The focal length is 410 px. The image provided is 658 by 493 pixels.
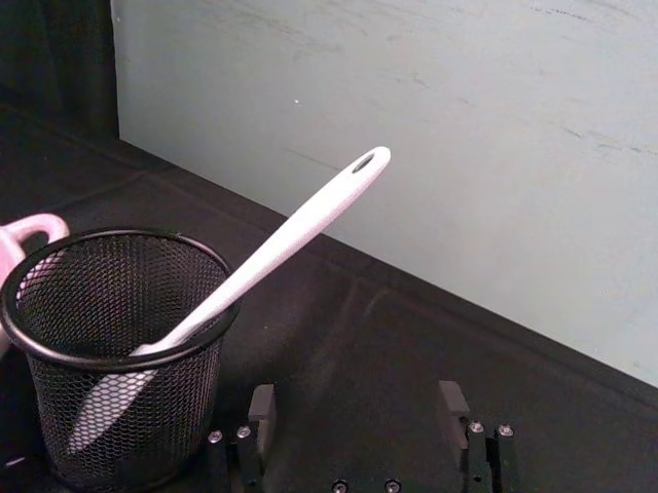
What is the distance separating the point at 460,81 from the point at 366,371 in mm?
469

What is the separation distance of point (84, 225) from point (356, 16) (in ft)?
1.597

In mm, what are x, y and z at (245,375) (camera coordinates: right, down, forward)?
(-59, 91, 285)

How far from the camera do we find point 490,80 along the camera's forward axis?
57.3cm

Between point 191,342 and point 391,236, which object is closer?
point 191,342

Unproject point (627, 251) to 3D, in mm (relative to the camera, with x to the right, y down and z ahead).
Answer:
(446, 6, 599)

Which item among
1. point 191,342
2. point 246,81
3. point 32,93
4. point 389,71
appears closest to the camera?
point 191,342

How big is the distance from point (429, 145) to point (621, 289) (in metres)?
0.375

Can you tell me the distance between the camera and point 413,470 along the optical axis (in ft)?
0.836

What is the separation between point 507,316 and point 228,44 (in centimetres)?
69.3

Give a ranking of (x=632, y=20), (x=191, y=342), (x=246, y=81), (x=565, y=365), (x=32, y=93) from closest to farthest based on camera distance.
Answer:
(x=191, y=342) → (x=565, y=365) → (x=632, y=20) → (x=246, y=81) → (x=32, y=93)

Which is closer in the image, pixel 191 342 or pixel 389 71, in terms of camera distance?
pixel 191 342

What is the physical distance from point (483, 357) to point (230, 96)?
63.7cm

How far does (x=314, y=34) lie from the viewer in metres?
0.643

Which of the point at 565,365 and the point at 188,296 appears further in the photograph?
the point at 565,365

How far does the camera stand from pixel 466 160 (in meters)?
0.635

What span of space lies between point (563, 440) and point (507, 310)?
455 millimetres

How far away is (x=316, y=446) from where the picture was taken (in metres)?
0.257

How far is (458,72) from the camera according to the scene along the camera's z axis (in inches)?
23.04

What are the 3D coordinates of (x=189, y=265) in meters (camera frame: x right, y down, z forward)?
(-0.073, 0.010, 0.213)

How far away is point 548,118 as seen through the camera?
1.855 feet

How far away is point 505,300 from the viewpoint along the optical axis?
71.4 cm

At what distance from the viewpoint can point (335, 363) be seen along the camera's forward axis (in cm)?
30.9
